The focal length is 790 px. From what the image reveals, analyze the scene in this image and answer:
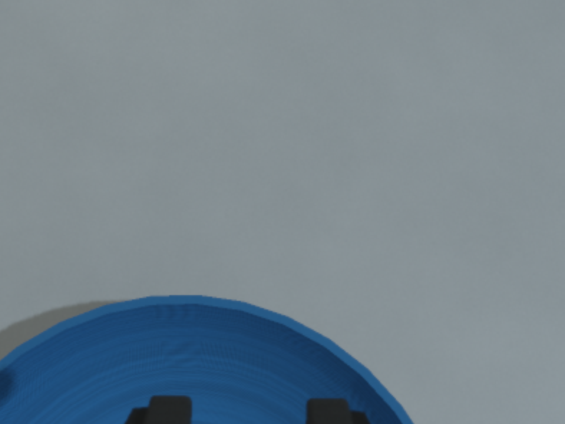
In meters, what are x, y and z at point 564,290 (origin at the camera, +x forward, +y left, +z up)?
(0.311, -0.109, -0.030)

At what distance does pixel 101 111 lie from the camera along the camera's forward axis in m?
0.337

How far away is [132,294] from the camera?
1.016 feet

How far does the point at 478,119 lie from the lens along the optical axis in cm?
33.6

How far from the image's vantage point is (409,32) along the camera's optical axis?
1.151 feet

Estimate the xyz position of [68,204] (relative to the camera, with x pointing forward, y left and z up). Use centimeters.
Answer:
(32.2, 8.8, 0.3)

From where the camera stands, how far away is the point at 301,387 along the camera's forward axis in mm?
274

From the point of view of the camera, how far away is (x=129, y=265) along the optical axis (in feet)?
1.029

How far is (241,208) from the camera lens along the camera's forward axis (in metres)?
0.322

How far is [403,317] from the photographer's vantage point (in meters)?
0.307

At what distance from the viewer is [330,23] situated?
0.352m

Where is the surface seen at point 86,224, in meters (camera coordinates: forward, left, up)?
(0.319, 0.079, -0.005)
